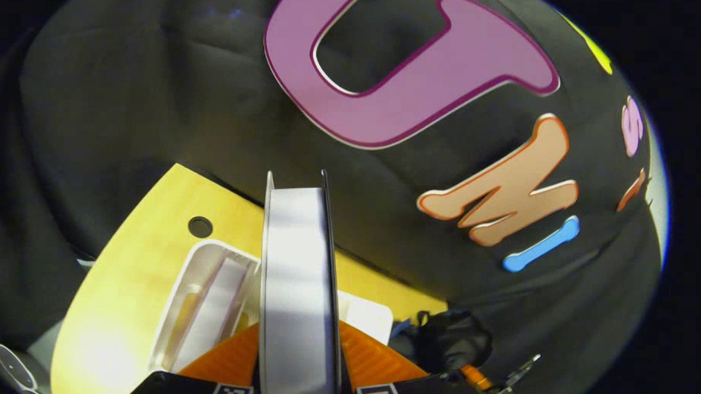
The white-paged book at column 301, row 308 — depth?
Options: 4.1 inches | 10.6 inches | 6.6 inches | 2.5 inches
4.1 inches
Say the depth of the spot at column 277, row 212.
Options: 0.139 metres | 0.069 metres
0.139 metres
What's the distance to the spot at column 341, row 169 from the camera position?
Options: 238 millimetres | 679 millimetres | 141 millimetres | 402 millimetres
402 millimetres
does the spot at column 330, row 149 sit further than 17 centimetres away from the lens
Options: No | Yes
Yes
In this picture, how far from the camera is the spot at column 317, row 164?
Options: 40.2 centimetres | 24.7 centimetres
40.2 centimetres
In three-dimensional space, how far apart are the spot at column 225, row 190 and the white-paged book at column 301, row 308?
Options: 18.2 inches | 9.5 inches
18.2 inches
